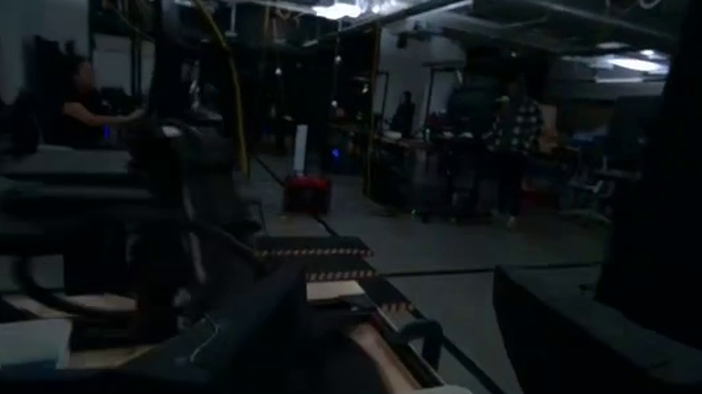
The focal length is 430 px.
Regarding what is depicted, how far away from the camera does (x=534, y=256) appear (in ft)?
12.583

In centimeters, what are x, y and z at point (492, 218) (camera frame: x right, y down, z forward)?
(165.9, 25.6, 497.5)

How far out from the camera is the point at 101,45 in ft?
15.224

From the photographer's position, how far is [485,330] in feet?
8.216

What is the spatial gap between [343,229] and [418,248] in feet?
2.448

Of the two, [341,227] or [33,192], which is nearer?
[33,192]

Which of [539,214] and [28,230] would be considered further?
[539,214]

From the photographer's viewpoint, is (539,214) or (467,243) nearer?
(467,243)

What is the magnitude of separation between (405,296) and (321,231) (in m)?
1.328

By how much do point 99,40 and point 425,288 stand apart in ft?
14.001

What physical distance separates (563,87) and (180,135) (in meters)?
5.870

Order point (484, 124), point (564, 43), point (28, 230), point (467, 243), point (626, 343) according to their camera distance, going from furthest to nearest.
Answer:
point (564, 43) > point (484, 124) > point (467, 243) > point (28, 230) > point (626, 343)

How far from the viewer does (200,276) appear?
28.7 cm

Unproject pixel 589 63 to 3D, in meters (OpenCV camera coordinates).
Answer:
(2.963, -1.656, 5.246)

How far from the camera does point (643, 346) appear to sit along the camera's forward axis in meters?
0.063

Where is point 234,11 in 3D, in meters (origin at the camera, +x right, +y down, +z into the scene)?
(-1.405, -2.249, 5.260)

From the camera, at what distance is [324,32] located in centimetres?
535.5

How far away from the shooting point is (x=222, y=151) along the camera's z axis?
1.192 feet

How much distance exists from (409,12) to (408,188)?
1948 millimetres

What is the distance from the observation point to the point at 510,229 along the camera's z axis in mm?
4653

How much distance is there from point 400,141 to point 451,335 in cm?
300.2

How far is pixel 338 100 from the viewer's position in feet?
17.980

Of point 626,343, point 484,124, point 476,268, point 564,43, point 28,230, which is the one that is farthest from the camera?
point 564,43
